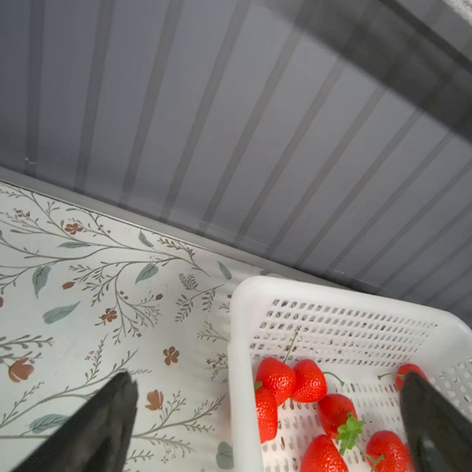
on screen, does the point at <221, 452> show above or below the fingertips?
below
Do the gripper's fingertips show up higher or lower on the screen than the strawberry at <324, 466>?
higher
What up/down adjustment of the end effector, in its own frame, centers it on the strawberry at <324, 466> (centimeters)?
20.4 cm down
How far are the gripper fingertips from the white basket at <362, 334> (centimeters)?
about 29.0 cm
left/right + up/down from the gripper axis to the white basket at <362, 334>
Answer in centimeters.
11.3 cm to the right / 18.5 cm down
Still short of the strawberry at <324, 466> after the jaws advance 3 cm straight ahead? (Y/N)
Y
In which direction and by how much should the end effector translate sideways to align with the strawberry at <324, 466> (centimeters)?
5.0 cm to the right
